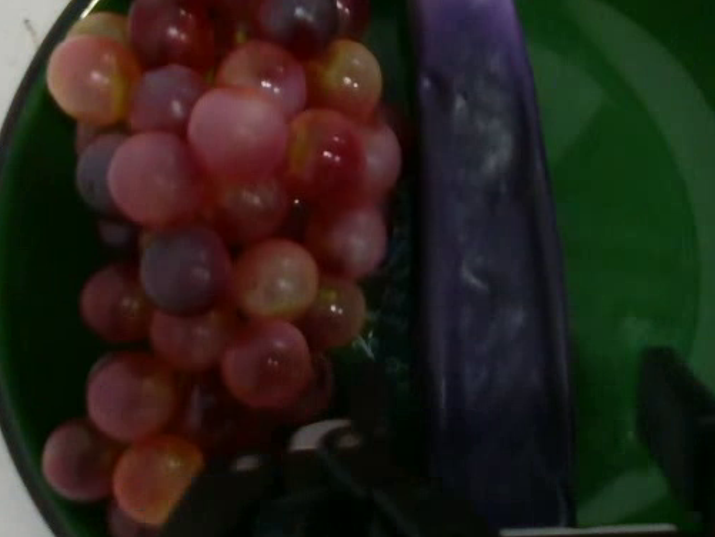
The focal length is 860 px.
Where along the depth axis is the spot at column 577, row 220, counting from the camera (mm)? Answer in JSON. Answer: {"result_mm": 235}
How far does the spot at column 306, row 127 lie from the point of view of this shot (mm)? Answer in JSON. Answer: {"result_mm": 195}
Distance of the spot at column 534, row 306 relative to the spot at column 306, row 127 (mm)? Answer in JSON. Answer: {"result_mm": 67}
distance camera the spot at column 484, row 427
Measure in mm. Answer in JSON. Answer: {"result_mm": 198}
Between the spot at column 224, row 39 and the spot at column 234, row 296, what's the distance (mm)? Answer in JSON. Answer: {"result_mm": 63}
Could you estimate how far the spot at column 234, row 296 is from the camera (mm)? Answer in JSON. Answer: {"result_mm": 198}
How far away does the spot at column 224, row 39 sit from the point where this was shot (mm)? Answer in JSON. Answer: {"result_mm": 212}
